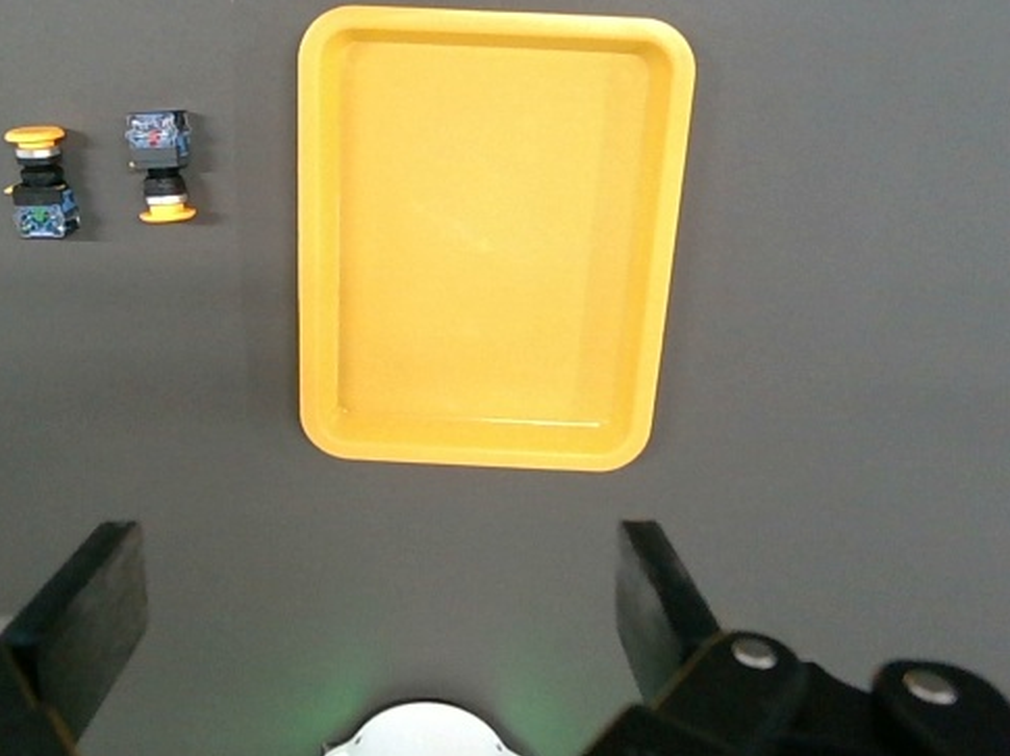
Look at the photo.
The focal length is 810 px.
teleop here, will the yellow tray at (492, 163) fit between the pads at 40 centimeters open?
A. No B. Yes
B. Yes
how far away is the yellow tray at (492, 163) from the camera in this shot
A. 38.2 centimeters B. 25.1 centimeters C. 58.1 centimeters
C. 58.1 centimeters
